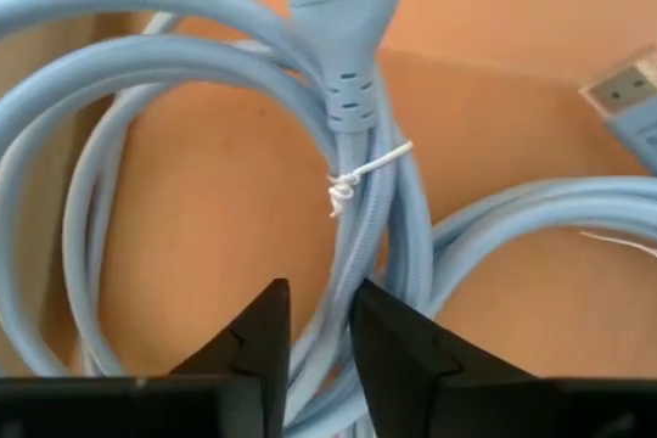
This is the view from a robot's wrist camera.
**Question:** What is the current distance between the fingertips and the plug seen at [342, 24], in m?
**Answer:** 0.067 meters

